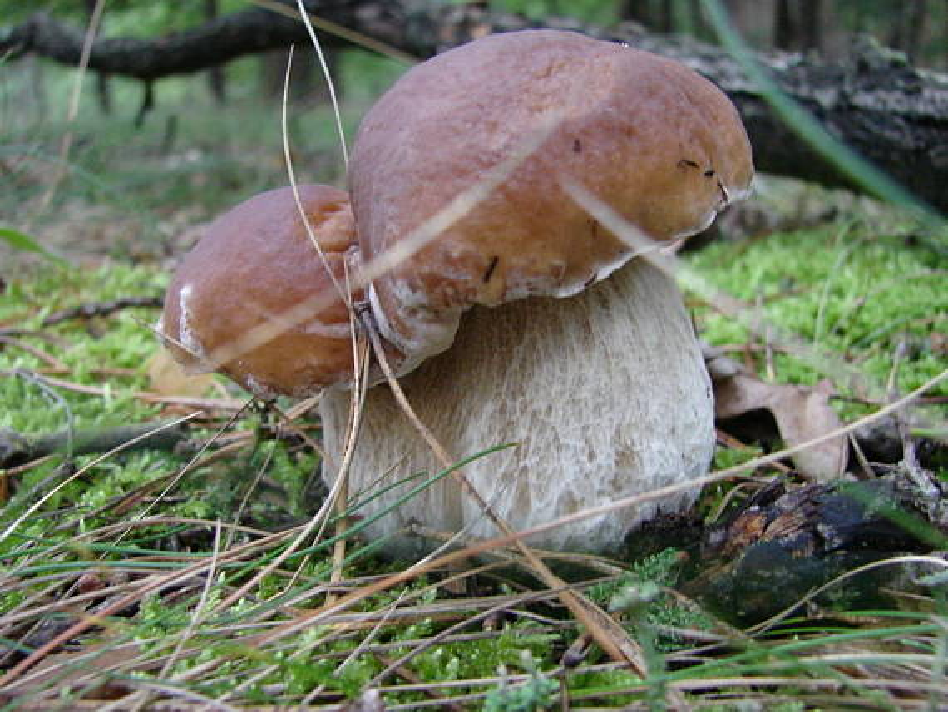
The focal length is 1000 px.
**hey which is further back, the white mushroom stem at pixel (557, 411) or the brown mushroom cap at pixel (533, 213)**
The white mushroom stem.

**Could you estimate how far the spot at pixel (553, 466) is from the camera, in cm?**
21.0 centimetres.

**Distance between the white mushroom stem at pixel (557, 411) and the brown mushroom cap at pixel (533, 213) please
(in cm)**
5.0 centimetres.

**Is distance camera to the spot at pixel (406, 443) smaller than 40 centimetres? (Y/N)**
Y.

